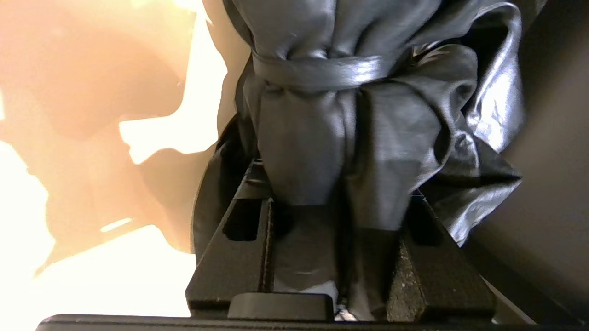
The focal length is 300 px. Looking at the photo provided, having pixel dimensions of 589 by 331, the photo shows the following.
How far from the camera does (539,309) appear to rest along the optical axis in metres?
0.360

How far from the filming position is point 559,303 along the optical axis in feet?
1.141

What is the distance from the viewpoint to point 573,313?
0.342 meters

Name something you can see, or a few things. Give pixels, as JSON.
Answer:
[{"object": "baggy fabric", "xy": [322, 115]}]
